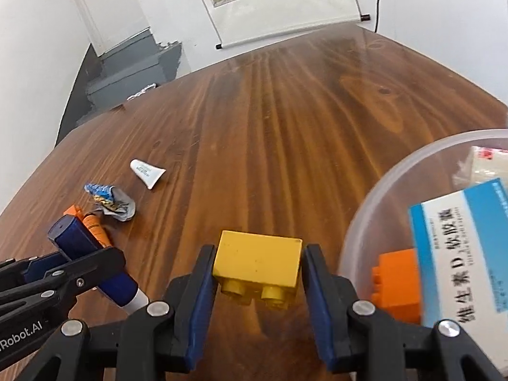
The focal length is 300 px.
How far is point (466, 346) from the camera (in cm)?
5.4
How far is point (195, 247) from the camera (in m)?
0.238
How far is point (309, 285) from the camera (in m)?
0.096
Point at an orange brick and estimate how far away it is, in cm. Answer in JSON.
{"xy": [396, 294], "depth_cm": 11.4}
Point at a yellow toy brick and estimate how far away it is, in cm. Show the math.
Pixel: (253, 266)
Edges: (213, 264), (297, 274)
Size in pixels = √((297 - 213)² + (274 - 264)²) = 85 px
Actual size ≈ 3.1 cm
Depth = focal length × actual size / size in pixels = 300 × 3.1 / 85 = 10.9 cm
